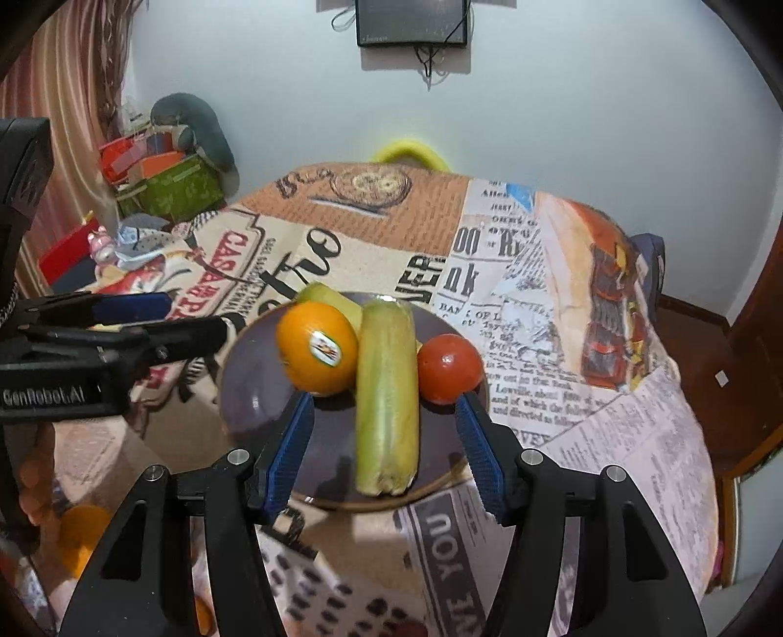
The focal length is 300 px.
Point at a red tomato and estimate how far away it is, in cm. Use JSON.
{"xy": [448, 363], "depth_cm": 18.7}
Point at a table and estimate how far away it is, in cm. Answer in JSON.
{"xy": [612, 441], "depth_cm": 16.9}
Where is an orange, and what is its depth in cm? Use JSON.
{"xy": [318, 348], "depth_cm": 17.1}
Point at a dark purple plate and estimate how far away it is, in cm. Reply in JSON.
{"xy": [255, 407], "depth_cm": 18.9}
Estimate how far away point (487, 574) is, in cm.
12.6
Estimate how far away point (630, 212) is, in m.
0.912
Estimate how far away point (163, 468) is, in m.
0.062
